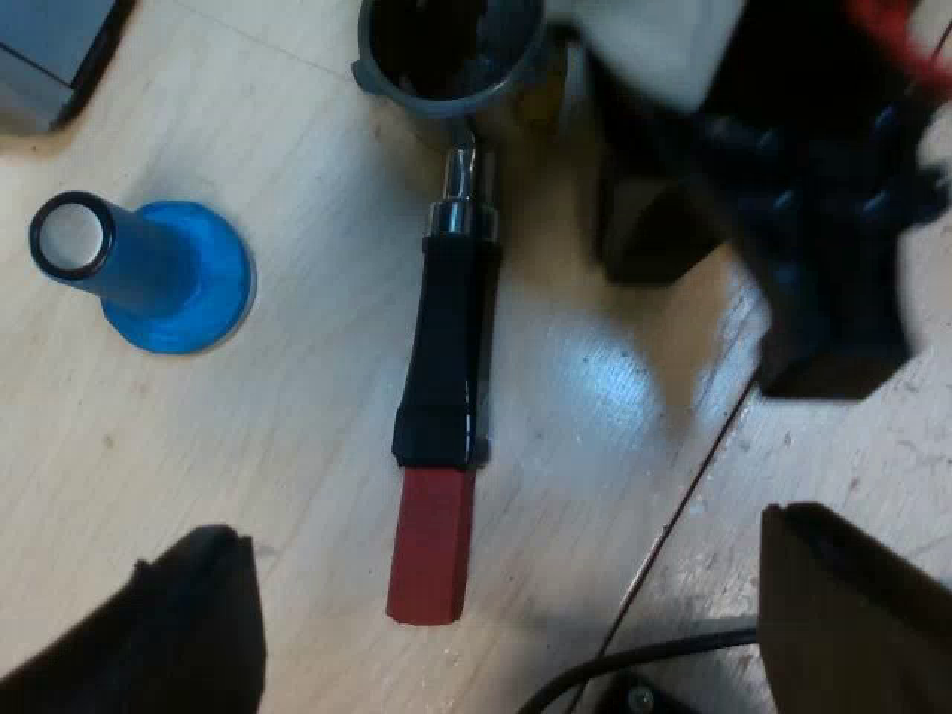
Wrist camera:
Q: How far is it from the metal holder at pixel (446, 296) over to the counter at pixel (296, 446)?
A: 0.074 m
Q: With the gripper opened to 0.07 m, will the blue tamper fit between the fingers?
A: yep
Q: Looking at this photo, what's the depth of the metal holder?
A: 0.275 m
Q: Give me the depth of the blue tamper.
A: 0.267 m
